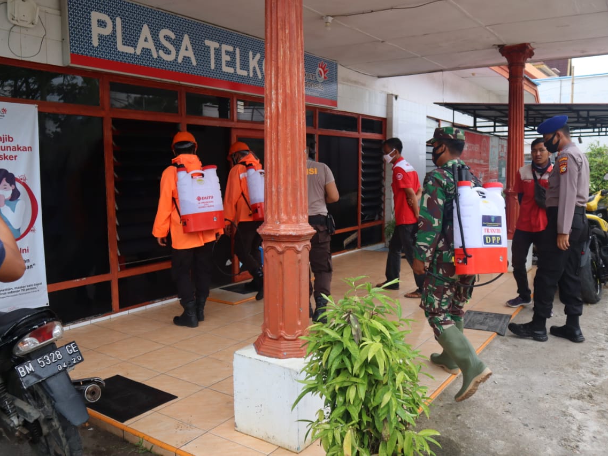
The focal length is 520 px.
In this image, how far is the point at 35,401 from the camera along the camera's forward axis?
2.55 metres

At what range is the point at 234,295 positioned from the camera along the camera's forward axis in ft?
21.2

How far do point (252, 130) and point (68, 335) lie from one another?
3520mm

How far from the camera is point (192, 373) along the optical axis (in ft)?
13.6

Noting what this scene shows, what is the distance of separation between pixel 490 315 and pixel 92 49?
16.2 ft

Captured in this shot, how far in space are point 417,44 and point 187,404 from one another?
5924 mm

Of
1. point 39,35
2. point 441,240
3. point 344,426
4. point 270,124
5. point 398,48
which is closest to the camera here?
point 344,426

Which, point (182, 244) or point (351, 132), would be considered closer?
point (182, 244)

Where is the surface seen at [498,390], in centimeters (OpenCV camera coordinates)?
(148, 124, 394)

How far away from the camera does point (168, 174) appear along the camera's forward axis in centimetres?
500

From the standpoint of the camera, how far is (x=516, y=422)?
3.43 meters

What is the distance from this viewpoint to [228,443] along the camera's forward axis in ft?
10.1

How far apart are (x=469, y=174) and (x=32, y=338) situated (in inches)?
116

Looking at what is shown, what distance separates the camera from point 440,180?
3759mm

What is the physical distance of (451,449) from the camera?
3.10 m

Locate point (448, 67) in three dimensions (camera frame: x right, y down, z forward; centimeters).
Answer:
(257, -285, 918)

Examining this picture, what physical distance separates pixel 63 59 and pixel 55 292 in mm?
2221

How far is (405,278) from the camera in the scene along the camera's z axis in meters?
7.73

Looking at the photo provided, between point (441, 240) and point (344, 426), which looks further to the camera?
point (441, 240)

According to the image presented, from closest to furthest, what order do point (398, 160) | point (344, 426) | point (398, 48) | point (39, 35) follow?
point (344, 426)
point (39, 35)
point (398, 160)
point (398, 48)

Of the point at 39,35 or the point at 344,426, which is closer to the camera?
the point at 344,426

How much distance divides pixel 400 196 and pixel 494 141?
239 inches

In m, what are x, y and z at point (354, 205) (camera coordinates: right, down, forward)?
(0.95, -0.42, 9.65)
